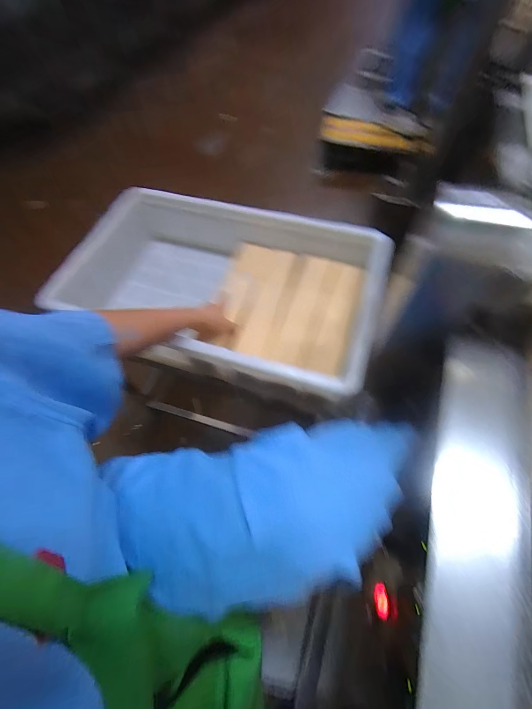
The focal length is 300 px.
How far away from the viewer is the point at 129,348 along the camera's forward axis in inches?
18.30

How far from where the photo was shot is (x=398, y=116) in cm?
187.4

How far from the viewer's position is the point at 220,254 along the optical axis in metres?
0.86

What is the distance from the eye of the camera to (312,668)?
818 millimetres

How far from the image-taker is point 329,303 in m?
0.69

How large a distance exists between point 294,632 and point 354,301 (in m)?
0.94

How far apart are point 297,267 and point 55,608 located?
0.73 m

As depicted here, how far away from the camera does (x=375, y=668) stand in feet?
2.57

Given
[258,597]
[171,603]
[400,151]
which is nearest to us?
[258,597]

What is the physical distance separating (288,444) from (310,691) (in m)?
0.94

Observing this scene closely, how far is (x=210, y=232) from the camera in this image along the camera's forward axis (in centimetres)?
81.8

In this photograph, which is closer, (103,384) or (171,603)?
(171,603)

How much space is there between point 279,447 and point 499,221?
0.32 m

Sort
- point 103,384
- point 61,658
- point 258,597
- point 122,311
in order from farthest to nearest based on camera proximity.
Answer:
point 122,311 → point 103,384 → point 258,597 → point 61,658

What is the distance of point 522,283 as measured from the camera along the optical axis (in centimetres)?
33.4

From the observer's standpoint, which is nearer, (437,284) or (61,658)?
(61,658)

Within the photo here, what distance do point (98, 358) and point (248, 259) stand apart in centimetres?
54.1

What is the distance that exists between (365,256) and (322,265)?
102mm

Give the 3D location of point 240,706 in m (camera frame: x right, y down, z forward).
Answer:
(-0.035, 0.478, 0.412)

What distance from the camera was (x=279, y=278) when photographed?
0.77 m

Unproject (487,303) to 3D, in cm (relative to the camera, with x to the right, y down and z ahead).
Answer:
(26.8, -6.2, 36.7)

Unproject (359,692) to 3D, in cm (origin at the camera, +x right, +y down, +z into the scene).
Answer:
(23.5, 85.0, 76.2)

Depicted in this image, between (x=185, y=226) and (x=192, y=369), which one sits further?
(x=185, y=226)
